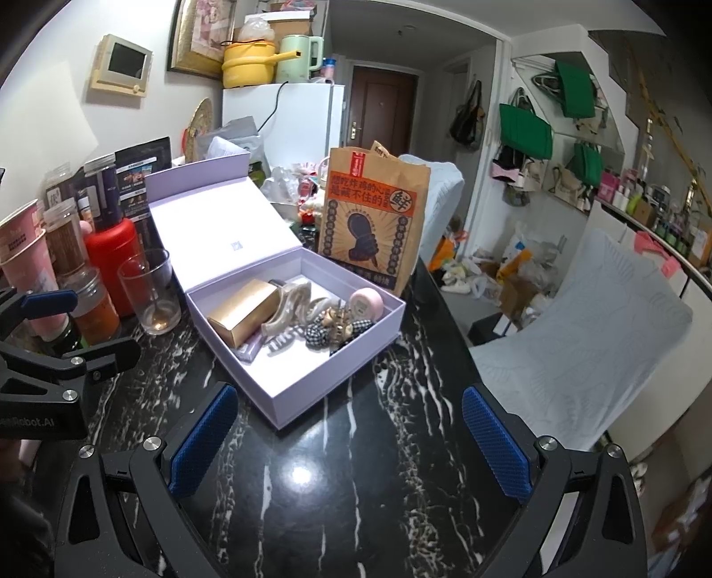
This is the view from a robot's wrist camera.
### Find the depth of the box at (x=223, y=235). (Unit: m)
0.413 metres.

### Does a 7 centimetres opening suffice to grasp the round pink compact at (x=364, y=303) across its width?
yep

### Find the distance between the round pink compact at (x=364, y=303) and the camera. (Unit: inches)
It's 15.3 inches away.

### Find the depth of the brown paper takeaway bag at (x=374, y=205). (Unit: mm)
Roughly 390 millimetres from the viewpoint.

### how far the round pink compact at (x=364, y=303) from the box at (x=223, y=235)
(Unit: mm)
I get 259 millimetres.

